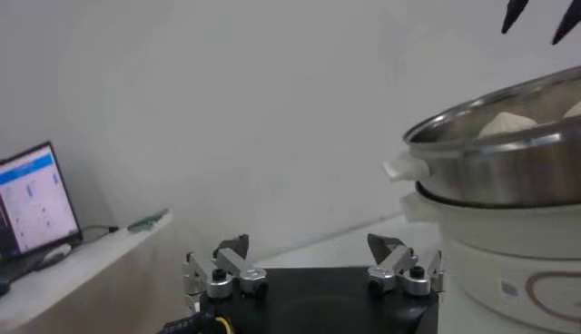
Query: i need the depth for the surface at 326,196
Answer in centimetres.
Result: Around 71.7 centimetres.
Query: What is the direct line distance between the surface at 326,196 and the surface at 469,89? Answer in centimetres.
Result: Around 39.2 centimetres.
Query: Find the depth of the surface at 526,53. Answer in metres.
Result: About 0.614 metres from the camera.
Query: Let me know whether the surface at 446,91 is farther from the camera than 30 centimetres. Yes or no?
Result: Yes
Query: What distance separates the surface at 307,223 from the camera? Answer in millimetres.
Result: That's 735 millimetres.
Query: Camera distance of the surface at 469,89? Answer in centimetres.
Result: It's 63.9 centimetres away.
